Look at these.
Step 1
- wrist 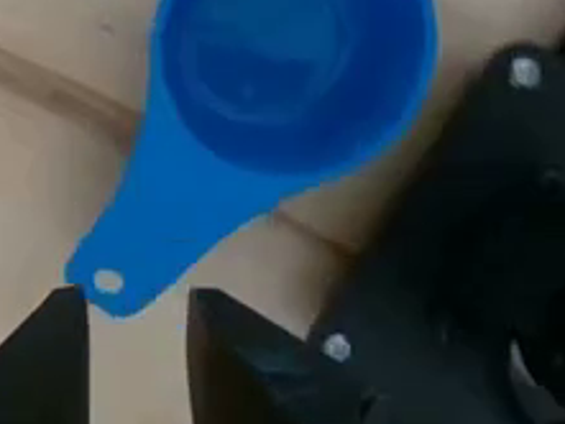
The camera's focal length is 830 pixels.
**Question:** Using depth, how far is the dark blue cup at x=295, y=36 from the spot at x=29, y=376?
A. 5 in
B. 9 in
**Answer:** B

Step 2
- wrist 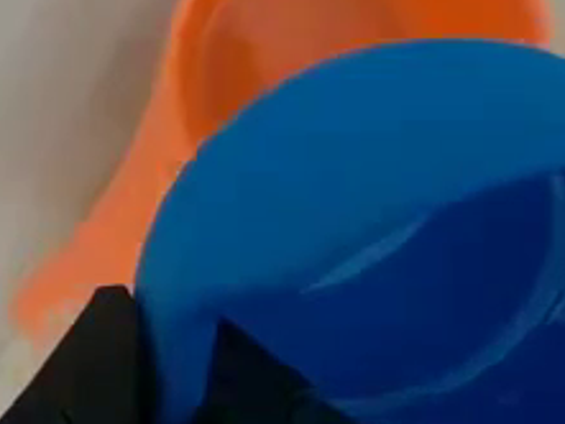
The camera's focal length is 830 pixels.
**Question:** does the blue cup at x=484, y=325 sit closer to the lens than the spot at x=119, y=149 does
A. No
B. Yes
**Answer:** B

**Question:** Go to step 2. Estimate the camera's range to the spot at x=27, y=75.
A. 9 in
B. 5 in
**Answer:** A

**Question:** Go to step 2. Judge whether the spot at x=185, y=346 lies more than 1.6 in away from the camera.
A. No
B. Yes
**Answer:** B

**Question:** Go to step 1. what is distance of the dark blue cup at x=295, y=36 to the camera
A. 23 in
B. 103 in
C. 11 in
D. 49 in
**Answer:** C

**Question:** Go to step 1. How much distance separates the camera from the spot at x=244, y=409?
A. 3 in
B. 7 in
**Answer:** A

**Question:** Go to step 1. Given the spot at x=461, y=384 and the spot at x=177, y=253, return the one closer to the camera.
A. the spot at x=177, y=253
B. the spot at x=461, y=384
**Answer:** A

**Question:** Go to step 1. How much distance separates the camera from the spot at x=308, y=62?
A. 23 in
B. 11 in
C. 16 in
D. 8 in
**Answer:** B

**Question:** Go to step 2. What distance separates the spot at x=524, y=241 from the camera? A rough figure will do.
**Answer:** 5 in.

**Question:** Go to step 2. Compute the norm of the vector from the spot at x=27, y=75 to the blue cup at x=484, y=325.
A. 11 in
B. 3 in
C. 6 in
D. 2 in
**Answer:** C

